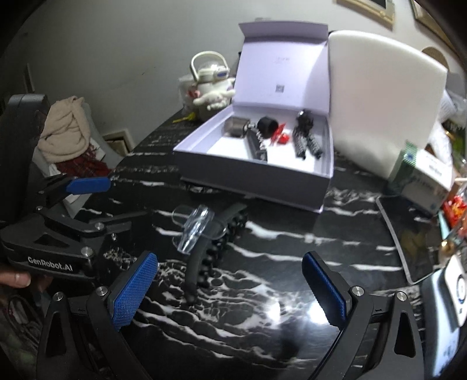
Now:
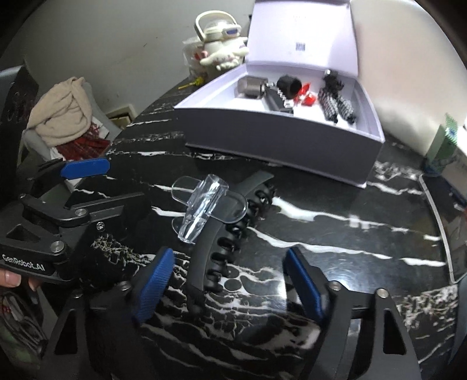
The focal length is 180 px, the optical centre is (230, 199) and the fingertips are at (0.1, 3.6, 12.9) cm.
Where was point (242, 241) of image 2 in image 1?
[223, 253]
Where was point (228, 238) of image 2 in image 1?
[213, 249]
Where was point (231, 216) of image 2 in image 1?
[216, 234]
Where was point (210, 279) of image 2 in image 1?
[201, 277]
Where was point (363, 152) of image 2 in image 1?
[317, 187]
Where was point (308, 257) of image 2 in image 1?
[271, 264]
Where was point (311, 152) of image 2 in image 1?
[277, 188]
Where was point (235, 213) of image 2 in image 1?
[218, 232]
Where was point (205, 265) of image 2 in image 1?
[197, 268]
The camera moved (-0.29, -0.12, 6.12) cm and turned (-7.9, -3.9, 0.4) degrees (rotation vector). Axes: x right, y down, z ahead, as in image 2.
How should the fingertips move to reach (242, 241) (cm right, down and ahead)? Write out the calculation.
Same point in image 1: (223, 253)
Lens distortion: small
Without the rotation = (223, 253) rotated by (7.9, 3.9, -0.4) degrees = (236, 227)
Disparity in y = 227 - 241 = -14 px
Pixels from centre = 227 - 199 = 28 px
Depth = (focal length * move down - pixels from centre * move ahead) / disparity = (180 * (-0.12) - 28 * 6.12) / (-14) = (-21.6 - 171.36) / (-14) = -192.96 / (-14) = 13.8 cm
Right of the camera = (x - centre x) * depth / focal length = (242 - 230) * 13.8 / 180 = 0.9 cm
Down from the camera = (y - centre y) * depth / focal length = (241 - 199) * 13.8 / 180 = 3.2 cm
Offset = (right, down, depth) - fingertips = (0.9, 3.2, 13.8) - (0.1, 3.6, 12.9) = (0.8, -0.4, 0.9) cm
If I closed now, would that point be between the fingertips? maybe
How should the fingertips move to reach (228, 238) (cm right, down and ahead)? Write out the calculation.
Same point in image 1: (213, 249)
Lens distortion: too large to triangulate
Estimated depth ~ 12.8 cm
Right of the camera = (x - centre x) * depth / focal length = (228 - 230) * 12.8 / 180 = -0.1 cm
Down from the camera = (y - centre y) * depth / focal length = (238 - 199) * 12.8 / 180 = 2.8 cm
Offset = (right, down, depth) - fingertips = (-0.1, 2.8, 12.8) - (0.1, 3.6, 12.9) = (-0.2, -0.8, -0.1) cm
If I closed now, would that point be between the fingertips? yes
